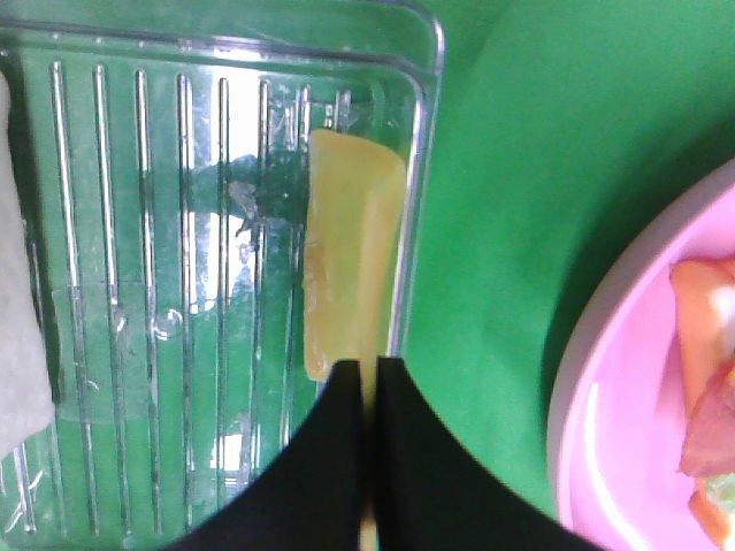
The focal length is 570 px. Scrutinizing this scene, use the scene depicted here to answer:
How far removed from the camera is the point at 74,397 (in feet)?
0.614

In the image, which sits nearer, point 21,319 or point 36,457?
point 21,319

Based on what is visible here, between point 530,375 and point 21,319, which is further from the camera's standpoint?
point 530,375

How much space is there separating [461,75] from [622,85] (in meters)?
0.048

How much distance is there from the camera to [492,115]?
165mm

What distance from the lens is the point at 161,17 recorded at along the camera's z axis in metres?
0.147

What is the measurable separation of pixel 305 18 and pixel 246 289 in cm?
8.1

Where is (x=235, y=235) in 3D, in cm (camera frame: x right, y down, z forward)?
(-4.0, -1.2, 17.2)

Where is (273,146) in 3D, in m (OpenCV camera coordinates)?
(-0.027, -0.037, 0.163)

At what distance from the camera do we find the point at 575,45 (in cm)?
16.0

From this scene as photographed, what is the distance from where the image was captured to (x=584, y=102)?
0.546 feet

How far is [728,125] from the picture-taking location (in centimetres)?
17.2

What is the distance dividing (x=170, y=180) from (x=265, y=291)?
44 mm

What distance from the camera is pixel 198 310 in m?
0.180

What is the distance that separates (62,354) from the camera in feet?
0.594

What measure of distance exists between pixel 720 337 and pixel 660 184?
4.9 cm

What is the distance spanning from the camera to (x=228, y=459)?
0.658ft

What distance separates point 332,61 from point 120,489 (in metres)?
0.160

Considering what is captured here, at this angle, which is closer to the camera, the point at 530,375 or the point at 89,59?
the point at 89,59

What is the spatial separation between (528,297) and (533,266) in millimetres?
11

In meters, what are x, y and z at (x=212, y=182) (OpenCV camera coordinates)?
(-0.045, -0.027, 0.165)
